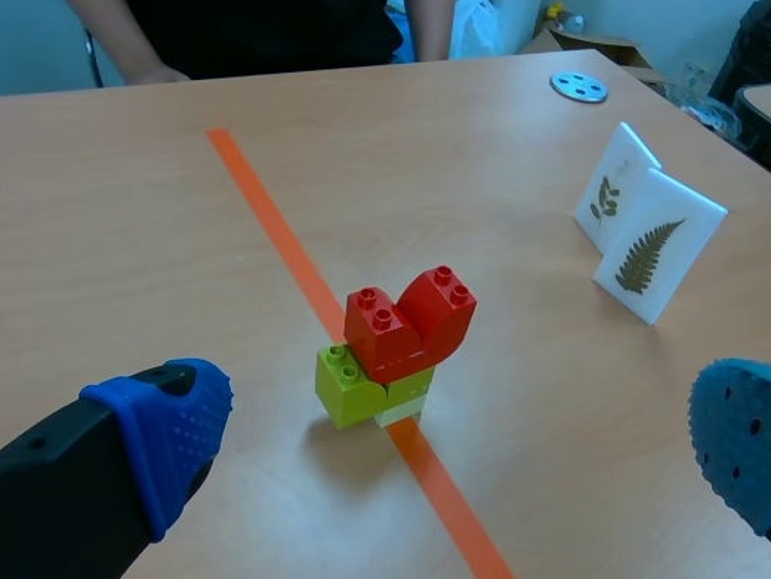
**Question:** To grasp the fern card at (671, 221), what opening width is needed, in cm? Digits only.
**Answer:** 6.3

